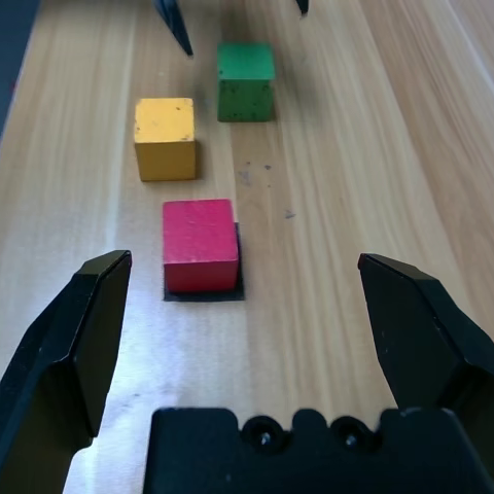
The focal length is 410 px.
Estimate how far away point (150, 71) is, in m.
0.343
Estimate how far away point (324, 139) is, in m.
0.309
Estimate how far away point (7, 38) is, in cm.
156.2
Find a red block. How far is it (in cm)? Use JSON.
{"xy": [200, 243], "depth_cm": 21.9}
